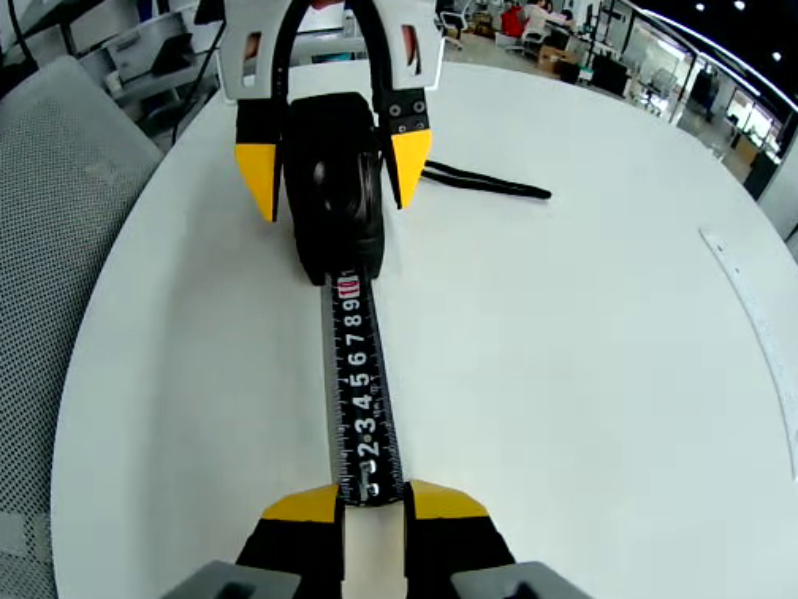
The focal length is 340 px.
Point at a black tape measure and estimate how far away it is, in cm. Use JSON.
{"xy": [369, 474], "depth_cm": 11.6}
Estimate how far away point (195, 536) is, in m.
0.109
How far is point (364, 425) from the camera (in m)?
0.128
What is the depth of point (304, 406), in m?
0.143
